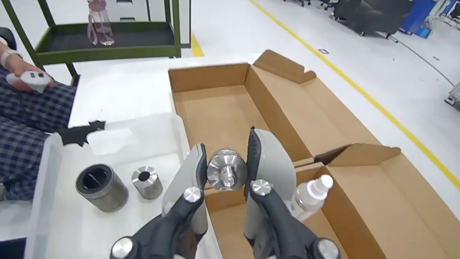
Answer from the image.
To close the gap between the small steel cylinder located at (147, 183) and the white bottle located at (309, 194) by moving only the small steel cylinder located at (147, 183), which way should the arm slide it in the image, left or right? Right
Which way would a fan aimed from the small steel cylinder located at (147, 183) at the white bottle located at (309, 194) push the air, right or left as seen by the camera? Right
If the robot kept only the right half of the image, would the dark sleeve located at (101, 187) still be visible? No
